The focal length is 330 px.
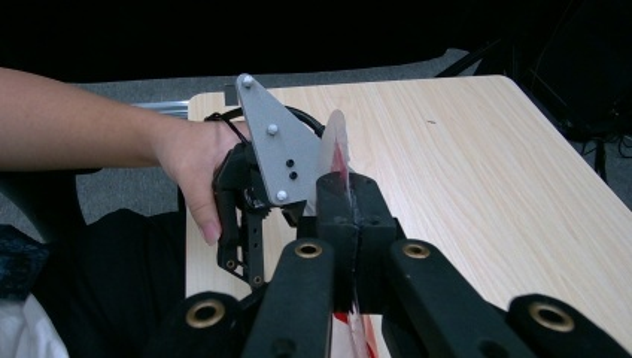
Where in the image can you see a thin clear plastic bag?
(336, 145)

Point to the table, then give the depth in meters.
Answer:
[464,149], 0.495 meters

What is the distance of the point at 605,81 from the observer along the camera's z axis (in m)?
1.235

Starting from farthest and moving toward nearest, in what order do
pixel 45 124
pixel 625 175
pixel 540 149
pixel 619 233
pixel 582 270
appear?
pixel 625 175 → pixel 540 149 → pixel 619 233 → pixel 582 270 → pixel 45 124

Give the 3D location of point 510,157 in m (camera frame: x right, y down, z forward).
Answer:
(0.299, -0.033, 0.494)

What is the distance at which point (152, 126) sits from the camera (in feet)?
0.878

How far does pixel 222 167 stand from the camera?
21.9 cm

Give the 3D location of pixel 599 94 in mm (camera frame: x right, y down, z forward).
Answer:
(1122, -331, 1269)

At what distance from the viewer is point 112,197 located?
109.6cm

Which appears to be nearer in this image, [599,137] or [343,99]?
[343,99]

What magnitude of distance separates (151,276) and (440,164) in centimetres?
42.0

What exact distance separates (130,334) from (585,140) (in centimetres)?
177.8

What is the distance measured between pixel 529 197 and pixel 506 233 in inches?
3.20

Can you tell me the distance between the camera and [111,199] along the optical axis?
109.1 centimetres

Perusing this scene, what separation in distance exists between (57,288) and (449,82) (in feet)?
2.144

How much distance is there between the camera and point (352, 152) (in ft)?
1.547

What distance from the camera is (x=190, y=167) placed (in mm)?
234

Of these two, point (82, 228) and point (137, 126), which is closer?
point (137, 126)

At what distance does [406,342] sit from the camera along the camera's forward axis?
69 millimetres
